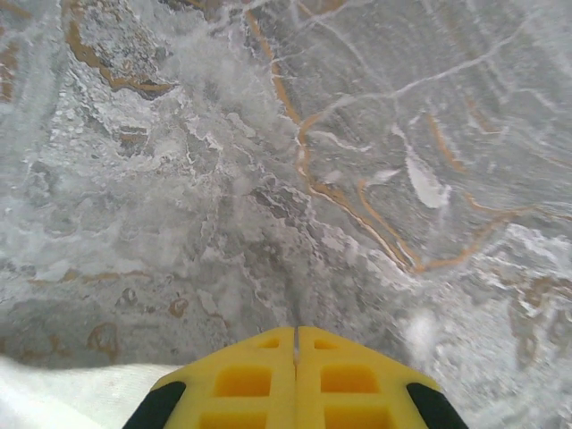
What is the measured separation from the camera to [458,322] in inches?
6.47

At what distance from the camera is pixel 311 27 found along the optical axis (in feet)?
0.469

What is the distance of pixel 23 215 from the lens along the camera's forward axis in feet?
0.459

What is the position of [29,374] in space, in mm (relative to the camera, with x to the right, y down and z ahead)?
(-110, 67, 146)

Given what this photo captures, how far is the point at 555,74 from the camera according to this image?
0.510 ft

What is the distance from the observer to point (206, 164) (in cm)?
14.5

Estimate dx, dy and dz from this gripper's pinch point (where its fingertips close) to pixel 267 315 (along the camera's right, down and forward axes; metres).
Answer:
(-0.011, 0.009, 0.062)

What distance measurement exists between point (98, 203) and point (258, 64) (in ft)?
0.283

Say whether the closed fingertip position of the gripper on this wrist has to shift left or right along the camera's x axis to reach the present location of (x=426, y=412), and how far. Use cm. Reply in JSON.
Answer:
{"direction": "right", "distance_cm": 2.0}

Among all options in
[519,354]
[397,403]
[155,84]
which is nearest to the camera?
[397,403]

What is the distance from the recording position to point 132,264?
0.480ft

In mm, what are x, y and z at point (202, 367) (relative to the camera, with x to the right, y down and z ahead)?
(-17, 30, 69)

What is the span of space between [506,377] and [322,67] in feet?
0.560

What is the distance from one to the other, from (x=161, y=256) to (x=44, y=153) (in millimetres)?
61

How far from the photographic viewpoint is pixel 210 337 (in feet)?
0.502

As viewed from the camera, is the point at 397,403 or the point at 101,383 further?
the point at 101,383

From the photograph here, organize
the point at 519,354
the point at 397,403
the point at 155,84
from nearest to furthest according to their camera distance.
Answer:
the point at 397,403 → the point at 155,84 → the point at 519,354

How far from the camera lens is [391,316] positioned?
0.527ft

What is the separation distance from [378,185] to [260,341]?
0.095 m

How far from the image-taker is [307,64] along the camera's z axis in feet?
0.474

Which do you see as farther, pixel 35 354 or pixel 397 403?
pixel 35 354

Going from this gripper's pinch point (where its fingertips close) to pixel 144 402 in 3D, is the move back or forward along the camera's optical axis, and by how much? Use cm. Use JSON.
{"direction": "back", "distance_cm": 3.5}

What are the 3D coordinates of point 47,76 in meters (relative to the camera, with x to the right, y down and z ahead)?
(-0.094, -0.054, 0.135)

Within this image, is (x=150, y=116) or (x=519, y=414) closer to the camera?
(x=150, y=116)

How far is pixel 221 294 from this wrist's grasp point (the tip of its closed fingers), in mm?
66

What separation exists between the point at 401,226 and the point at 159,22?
0.131 m

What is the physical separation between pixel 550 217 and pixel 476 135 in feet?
0.178
